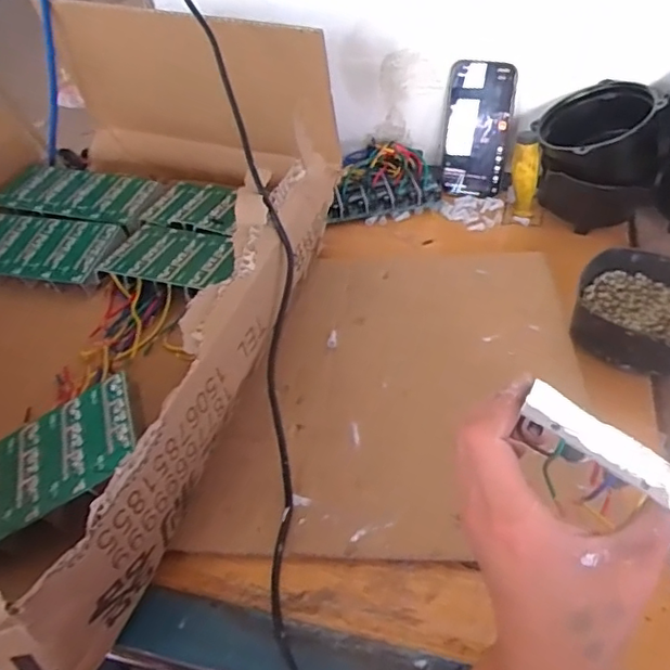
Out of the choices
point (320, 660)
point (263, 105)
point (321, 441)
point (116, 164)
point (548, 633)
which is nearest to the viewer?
point (548, 633)

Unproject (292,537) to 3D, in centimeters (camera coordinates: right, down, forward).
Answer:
(-3.1, 14.6, 46.7)

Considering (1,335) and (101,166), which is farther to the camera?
(101,166)

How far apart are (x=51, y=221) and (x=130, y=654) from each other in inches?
16.52

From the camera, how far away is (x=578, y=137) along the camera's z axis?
702 millimetres

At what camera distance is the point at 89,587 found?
0.376 m

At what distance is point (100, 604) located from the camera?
39.4 cm

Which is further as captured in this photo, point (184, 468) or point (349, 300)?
point (349, 300)

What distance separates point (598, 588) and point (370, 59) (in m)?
0.665

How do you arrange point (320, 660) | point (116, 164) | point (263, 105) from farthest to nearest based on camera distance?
point (116, 164), point (263, 105), point (320, 660)

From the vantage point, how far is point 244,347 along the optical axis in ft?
1.595

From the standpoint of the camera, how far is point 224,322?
0.456 m

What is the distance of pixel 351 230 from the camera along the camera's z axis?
73.8 cm

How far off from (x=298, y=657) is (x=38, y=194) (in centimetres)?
53.8

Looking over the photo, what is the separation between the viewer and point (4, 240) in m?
0.625

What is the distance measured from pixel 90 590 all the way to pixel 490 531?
235 millimetres

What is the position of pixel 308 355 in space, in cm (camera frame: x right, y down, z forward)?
(-2.5, 1.7, 58.4)

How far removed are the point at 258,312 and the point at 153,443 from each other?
14.5 cm

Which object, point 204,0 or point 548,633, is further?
point 204,0

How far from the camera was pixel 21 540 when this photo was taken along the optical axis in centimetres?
41.5

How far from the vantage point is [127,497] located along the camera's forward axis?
1.241 ft

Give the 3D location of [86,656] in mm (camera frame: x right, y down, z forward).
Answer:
(-149, 192, 400)

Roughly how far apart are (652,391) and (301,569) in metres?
0.333
